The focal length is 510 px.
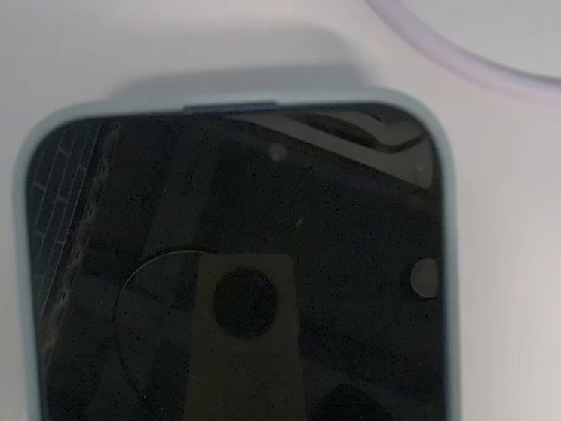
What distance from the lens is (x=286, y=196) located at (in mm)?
82

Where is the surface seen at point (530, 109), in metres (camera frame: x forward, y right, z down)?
(0.114, 0.052, -0.018)

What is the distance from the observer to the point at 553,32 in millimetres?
116

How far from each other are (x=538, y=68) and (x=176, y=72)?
2.94 inches

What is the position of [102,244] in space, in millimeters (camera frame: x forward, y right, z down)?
(79, -28, 5)

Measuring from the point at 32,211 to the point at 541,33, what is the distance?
105mm

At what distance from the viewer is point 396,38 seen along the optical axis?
11.2cm

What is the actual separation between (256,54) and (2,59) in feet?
0.163

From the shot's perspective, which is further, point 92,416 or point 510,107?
point 510,107

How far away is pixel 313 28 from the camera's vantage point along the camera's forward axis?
0.110m

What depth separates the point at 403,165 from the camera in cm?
8.5

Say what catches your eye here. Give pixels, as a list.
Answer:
- phone [234, 389]

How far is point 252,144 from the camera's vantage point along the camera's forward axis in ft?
0.274

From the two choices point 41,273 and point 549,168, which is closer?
point 41,273

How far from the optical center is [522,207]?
0.112m

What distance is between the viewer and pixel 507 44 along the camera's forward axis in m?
0.114

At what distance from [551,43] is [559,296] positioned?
0.162 feet
